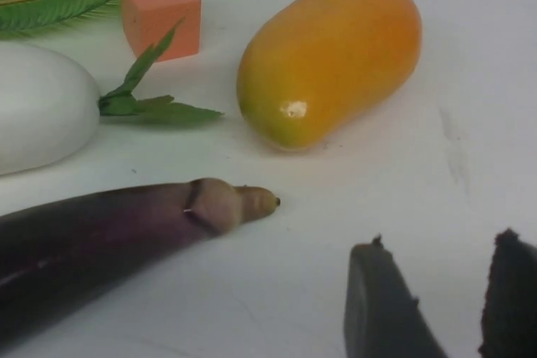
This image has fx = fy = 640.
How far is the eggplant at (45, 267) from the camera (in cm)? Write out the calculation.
Actual size ≈ 3.9 cm
Opposite edges: (16, 211), (69, 313)
Apparent size = √((69 − 16)² + (313 − 211)²) = 115 px
Distance = focal length × actual size / apparent size = 640 × 3.9 / 115 = 21.7 cm
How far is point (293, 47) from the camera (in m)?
0.27
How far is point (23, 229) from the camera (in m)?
0.22
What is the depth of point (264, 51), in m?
0.28
